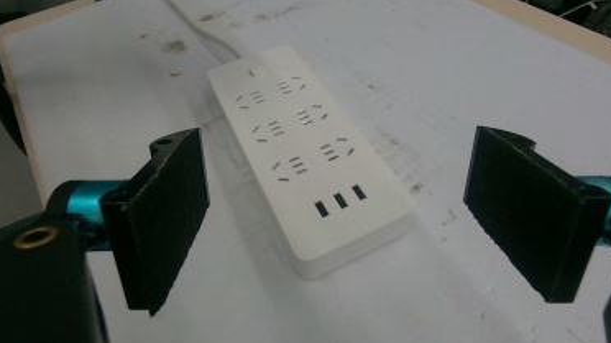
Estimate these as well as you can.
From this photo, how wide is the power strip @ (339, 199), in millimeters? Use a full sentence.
The true width of the power strip @ (339, 199) is 83 millimeters.
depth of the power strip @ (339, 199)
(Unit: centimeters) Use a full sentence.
The distance between the lens and the power strip @ (339, 199) is 23.7 centimeters.
